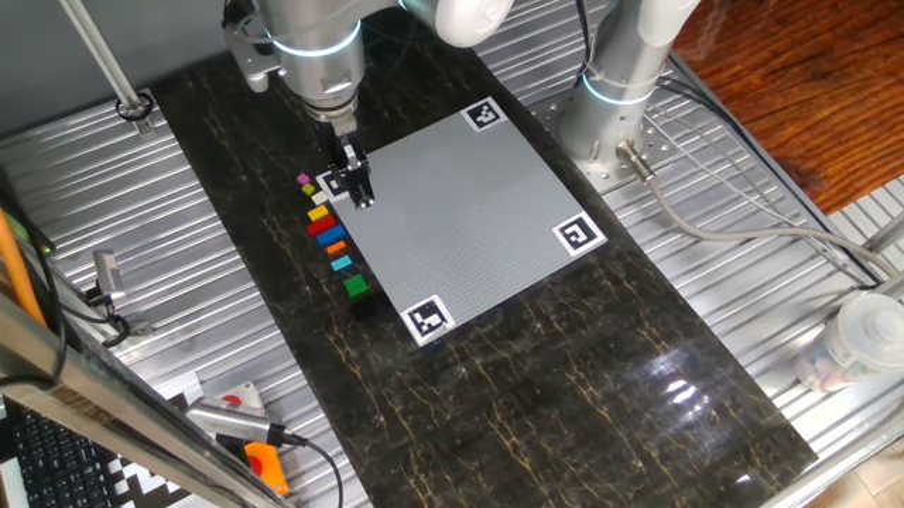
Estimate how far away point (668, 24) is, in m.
0.934
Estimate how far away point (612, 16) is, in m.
0.973
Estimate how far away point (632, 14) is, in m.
0.928
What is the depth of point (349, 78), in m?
0.734
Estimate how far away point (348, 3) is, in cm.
65.4
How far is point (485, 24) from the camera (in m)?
0.647
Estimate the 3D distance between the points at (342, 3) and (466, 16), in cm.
12.6
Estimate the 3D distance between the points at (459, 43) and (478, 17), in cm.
3.3
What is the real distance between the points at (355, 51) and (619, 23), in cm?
44.7
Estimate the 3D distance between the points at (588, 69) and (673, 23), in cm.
17.1
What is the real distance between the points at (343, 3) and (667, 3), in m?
0.474
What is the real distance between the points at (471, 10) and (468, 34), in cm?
2.9
